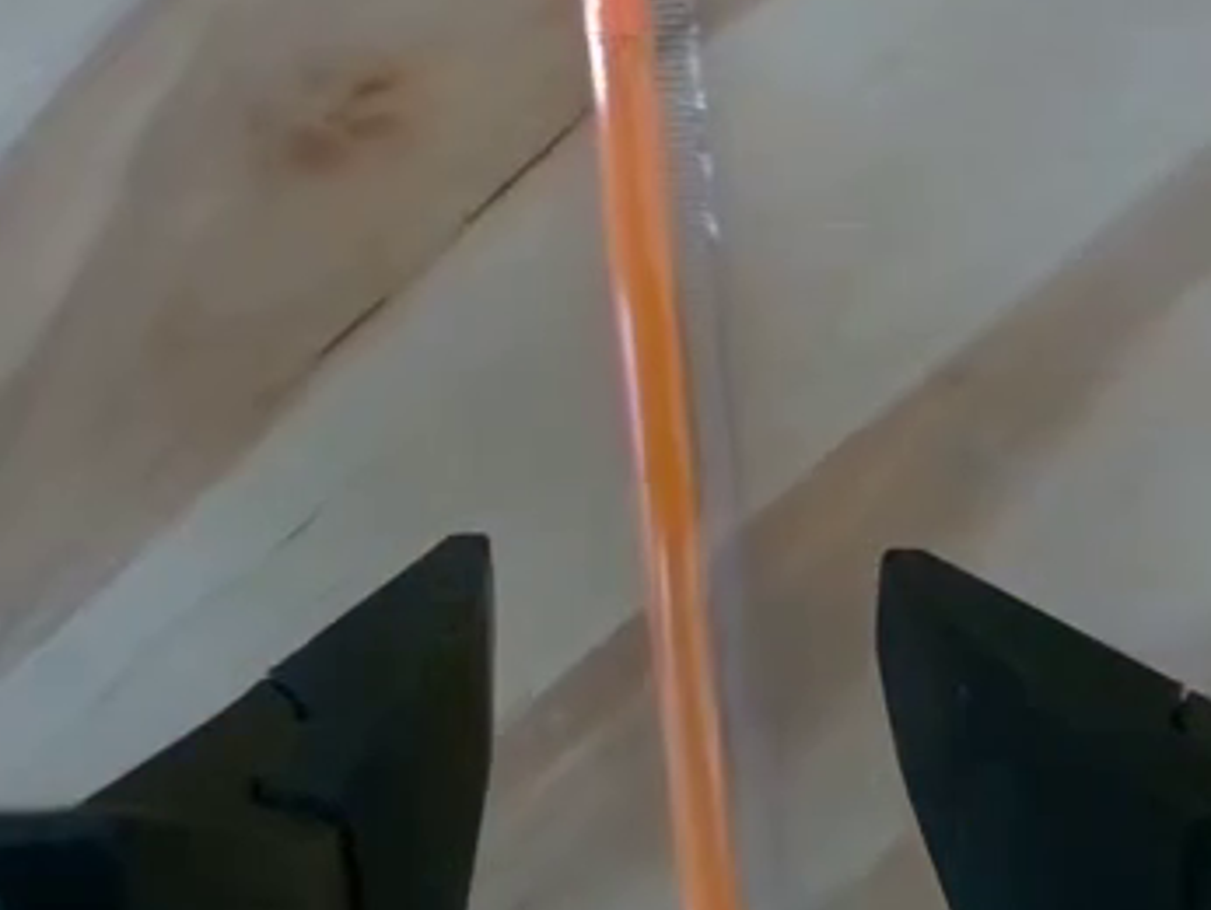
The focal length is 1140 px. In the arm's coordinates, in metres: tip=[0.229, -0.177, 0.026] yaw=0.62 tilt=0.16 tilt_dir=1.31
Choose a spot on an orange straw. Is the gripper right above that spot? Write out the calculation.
Orange straw: at (642, 351)
Going straight down, the gripper lands at: (661, 512)
Error right in the picture ≈ -0.002 m
Error up in the picture ≈ 0.019 m
Picture right, in the arm's axes = (cos(yaw), sin(yaw)) = (cos(0.62), sin(0.62)) = (0.814, 0.581)
Picture up, in the arm's axes = (-sin(yaw), cos(yaw)) = (-0.581, 0.814)
Move = error right × picture right + error up × picture up = -0.002 × (0.814, 0.581) + 0.019 × (-0.581, 0.814) = (-0.013, 0.014) m
Goal = tip + move = (0.229, -0.177) + (-0.013, 0.014) = (0.216, -0.163) m
Length of the move = √((-0.013)² + 0.014²) = 0.019 m
Lined up (within 0.02 m)? 0.019 < 0.02, so yes
